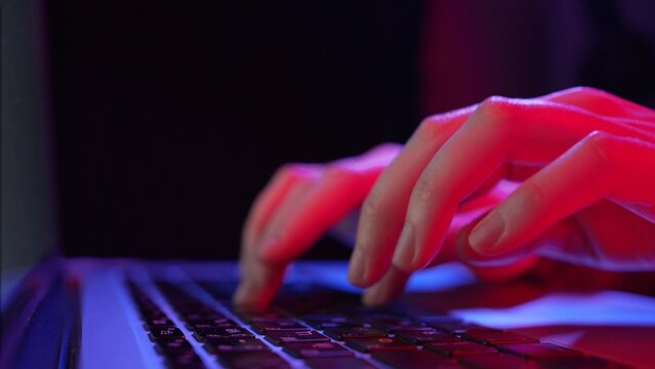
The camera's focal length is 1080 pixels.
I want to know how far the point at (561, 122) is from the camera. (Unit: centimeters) 24.1
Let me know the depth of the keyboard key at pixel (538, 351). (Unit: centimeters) 21.5
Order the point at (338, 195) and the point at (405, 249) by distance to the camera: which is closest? point at (405, 249)
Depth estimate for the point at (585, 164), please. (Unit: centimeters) 22.4
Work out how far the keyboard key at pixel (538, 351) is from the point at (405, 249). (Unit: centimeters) 4.2
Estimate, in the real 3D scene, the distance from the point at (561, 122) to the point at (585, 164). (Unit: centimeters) 2.0
